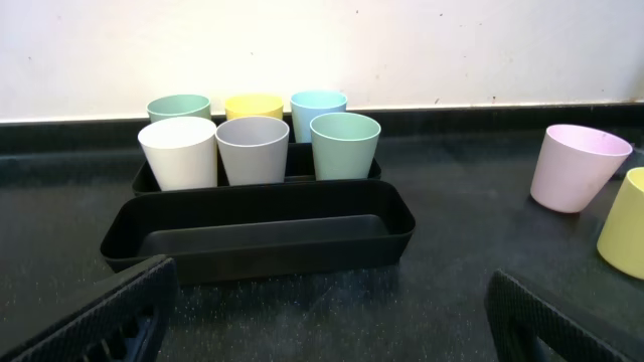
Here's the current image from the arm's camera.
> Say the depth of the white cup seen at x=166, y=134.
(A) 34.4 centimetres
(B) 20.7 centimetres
(A)
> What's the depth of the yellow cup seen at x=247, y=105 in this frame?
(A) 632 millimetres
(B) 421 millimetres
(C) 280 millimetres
(B)
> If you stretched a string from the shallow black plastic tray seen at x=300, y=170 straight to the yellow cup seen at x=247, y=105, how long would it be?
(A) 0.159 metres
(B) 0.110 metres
(B)
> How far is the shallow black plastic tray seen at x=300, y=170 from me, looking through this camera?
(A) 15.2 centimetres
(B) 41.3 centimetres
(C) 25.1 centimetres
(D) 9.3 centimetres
(B)
